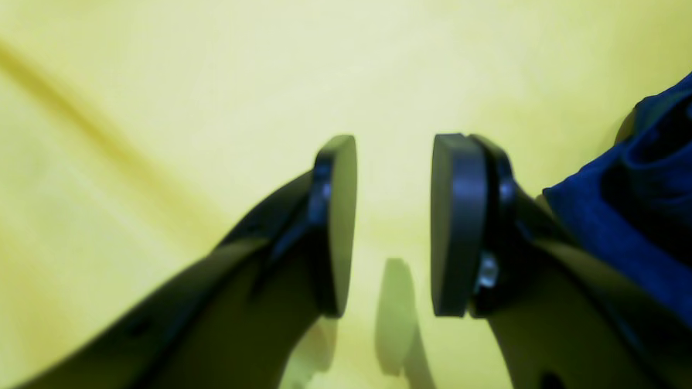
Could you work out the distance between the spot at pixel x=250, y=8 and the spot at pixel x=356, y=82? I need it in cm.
Close to 6.6 centimetres.
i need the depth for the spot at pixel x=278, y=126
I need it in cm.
20.2 centimetres from the camera.
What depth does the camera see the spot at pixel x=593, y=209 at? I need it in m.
Looks like 0.169 metres.
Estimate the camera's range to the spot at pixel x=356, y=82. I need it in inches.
Approximately 8.1 inches.
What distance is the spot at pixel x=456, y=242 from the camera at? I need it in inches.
3.5 inches or so.
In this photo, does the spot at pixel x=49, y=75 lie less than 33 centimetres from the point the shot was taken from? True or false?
true
